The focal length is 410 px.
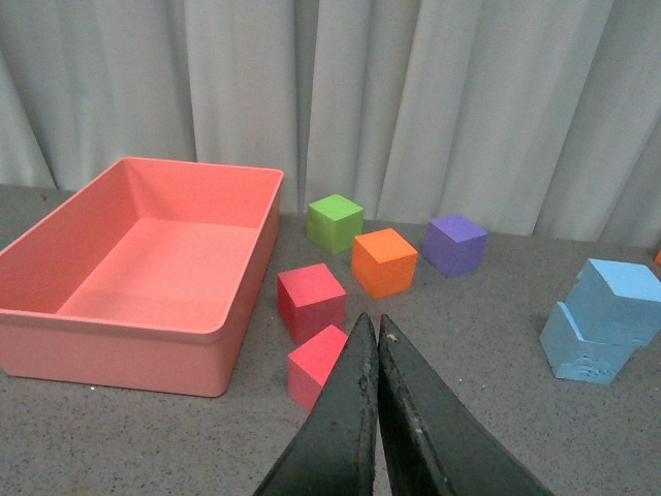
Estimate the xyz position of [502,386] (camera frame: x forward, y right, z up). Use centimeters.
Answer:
(42.9, 18.1, -13.9)

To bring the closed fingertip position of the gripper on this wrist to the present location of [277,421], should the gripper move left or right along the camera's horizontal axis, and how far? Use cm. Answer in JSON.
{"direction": "left", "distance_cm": 5.9}

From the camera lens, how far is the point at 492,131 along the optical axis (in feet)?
1.96

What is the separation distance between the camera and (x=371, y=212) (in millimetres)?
703

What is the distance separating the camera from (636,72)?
54.8 cm

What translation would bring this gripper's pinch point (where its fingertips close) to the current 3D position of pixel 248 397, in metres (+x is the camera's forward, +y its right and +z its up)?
(0.295, -0.089, -0.120)

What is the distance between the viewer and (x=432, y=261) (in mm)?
604

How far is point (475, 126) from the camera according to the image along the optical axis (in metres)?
0.60

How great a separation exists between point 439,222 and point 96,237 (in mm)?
466

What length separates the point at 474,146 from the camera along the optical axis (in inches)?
24.33

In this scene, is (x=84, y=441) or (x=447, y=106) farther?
(x=447, y=106)

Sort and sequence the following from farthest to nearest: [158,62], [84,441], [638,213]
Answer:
[638,213]
[158,62]
[84,441]

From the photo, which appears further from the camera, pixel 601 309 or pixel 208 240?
pixel 208 240

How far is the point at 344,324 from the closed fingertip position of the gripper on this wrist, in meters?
0.39

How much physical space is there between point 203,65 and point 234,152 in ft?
0.43

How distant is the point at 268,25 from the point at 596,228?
59.7 cm

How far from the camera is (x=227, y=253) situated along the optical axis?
23.30 inches

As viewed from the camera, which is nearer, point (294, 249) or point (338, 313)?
point (338, 313)

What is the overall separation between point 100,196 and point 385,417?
22.42 inches

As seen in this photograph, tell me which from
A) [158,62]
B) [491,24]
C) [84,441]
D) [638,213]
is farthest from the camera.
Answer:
[638,213]

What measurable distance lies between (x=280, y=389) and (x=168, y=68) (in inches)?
19.16

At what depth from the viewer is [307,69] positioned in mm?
594

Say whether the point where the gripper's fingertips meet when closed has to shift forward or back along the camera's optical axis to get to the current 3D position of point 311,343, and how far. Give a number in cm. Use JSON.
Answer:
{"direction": "forward", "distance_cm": 28.1}

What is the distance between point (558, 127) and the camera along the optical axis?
22.96 inches

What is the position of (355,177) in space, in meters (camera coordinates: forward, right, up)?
(0.672, 0.042, 0.125)

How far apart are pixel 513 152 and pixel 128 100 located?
57.7 cm

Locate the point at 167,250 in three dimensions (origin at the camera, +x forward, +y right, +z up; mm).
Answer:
(590, -232, 5)
